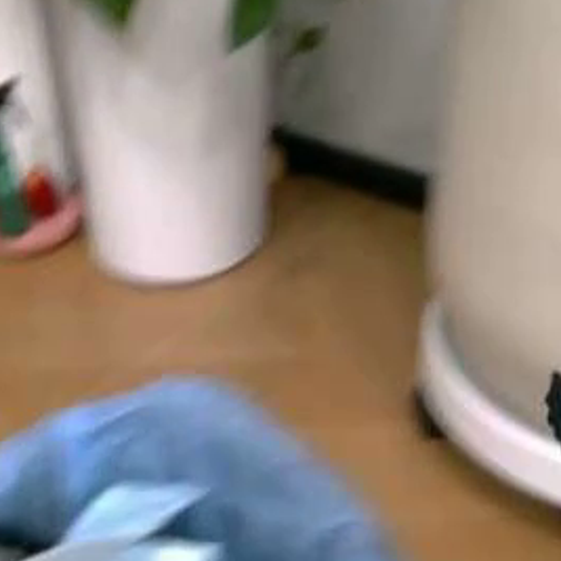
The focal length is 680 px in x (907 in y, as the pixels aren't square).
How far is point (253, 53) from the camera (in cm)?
111.9
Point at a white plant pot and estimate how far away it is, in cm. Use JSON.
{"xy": [169, 110], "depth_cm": 108.4}
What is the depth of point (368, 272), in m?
1.197
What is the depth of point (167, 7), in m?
1.011
